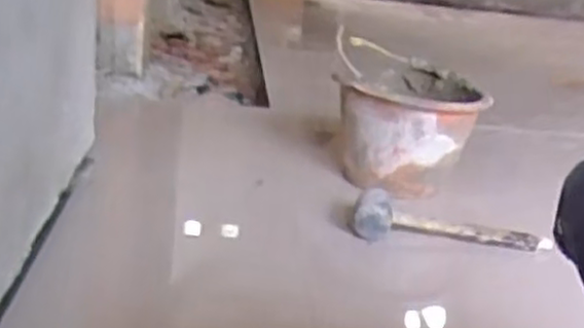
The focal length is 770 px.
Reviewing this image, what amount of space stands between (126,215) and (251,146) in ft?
1.12

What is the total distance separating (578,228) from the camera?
0.40 meters

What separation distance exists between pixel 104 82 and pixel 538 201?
3.948ft

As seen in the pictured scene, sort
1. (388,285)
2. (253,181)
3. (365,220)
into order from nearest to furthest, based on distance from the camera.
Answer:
(365,220) → (388,285) → (253,181)

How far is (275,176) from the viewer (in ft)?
4.69

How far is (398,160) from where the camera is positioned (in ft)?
4.29

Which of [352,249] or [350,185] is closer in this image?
[352,249]

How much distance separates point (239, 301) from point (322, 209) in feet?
0.74

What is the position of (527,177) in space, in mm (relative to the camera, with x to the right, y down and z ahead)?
(483, 27, 1563)

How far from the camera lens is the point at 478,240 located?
3.857 feet

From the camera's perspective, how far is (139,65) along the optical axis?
2.18 metres

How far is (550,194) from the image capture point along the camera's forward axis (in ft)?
4.91

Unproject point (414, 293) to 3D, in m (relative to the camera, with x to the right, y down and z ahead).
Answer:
(0.204, 0.215, 1.271)

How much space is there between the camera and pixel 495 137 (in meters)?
1.79

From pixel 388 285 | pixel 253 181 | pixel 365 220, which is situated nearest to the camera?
pixel 365 220

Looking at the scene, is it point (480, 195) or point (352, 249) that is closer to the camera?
point (352, 249)

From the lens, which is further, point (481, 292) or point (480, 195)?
point (480, 195)

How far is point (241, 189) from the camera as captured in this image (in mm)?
1383

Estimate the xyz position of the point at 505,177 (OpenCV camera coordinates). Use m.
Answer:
(0.434, 0.027, 1.555)

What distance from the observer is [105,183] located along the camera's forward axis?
52.31 inches

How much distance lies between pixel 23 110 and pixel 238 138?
0.79 meters

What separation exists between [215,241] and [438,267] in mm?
406

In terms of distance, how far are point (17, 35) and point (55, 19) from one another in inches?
5.72
